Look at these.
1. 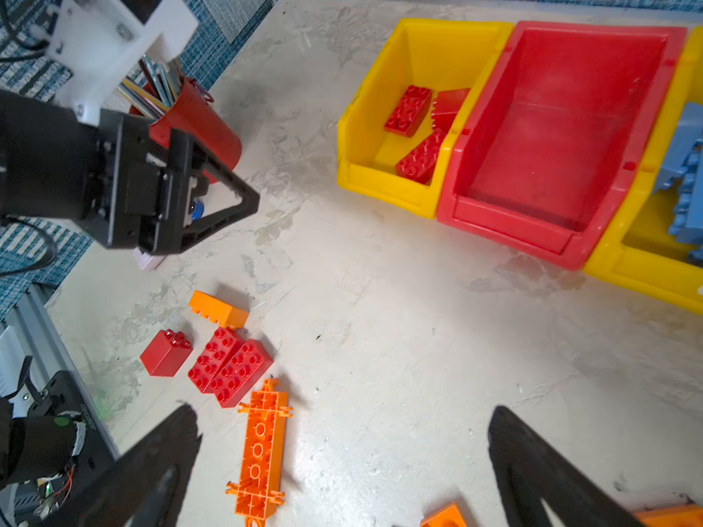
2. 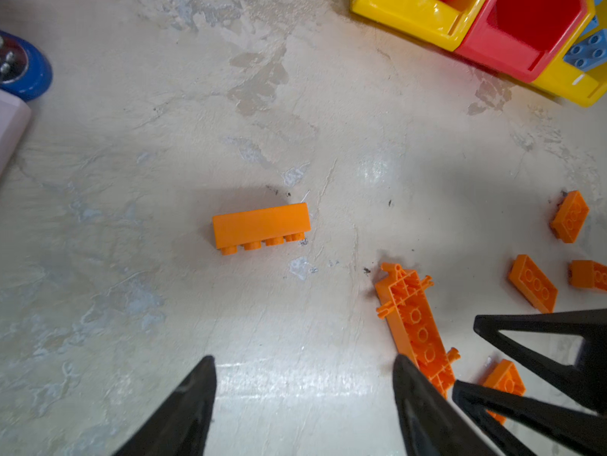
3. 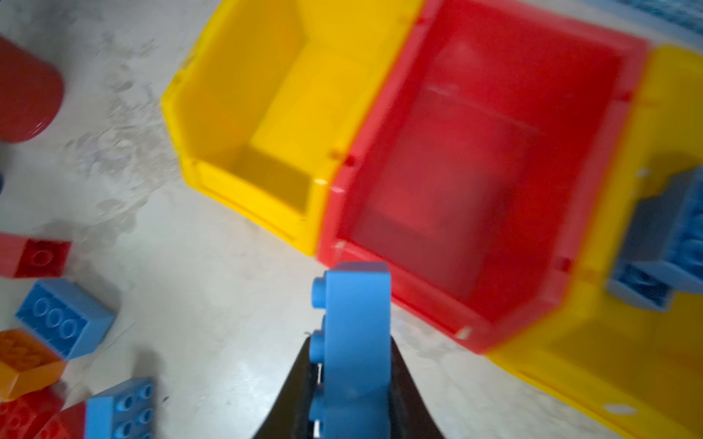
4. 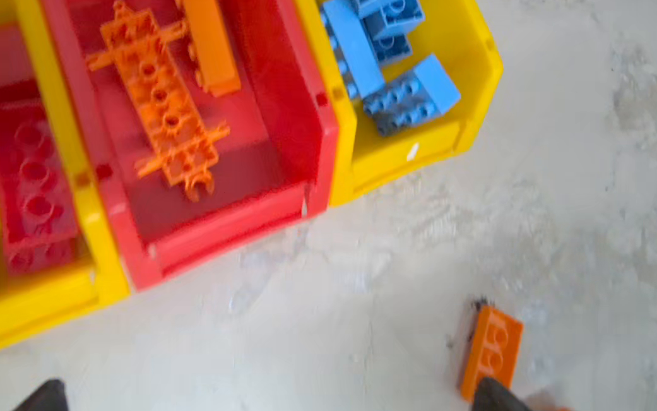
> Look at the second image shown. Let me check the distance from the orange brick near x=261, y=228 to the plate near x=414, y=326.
roughly 14.9 centimetres
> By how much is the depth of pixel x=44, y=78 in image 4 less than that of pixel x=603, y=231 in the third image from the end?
19.9 centimetres
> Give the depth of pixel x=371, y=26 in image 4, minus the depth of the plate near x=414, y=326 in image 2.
6.3 centimetres
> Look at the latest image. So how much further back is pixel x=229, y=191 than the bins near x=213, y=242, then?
roughly 3.5 centimetres
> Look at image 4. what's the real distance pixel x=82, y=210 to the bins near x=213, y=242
roughly 7.4 centimetres
